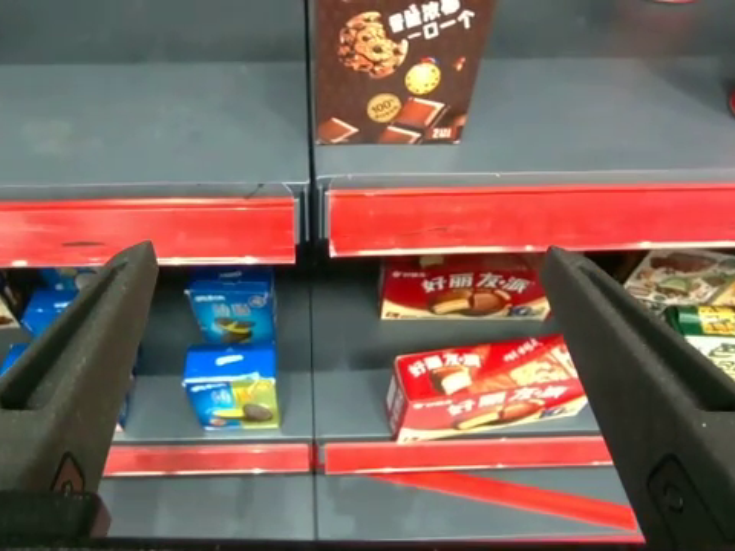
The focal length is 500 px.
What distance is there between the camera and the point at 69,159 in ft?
0.96

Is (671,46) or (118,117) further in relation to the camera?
(671,46)

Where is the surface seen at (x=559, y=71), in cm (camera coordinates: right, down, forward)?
(14.1, -15.1, 38.3)

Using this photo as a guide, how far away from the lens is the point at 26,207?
0.891ft

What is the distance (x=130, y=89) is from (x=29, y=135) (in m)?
0.08

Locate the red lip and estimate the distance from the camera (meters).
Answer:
(58, 230), 0.280 meters

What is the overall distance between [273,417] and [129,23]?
1.516 feet

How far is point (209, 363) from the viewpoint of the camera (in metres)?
0.55

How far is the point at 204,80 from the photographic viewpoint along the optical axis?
0.36 metres

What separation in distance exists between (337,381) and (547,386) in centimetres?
26.8

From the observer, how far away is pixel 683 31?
17.20 inches

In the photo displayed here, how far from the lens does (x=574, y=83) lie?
14.70 inches

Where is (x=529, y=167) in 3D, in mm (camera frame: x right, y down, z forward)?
(96, -65, 310)

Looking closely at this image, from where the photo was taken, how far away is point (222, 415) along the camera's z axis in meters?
0.61

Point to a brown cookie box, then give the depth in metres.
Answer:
(398, 69), 0.273 metres

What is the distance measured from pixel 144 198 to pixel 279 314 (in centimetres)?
48.5

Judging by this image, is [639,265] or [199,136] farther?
[639,265]

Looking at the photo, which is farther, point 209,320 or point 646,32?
point 209,320

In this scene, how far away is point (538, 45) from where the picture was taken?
16.04 inches
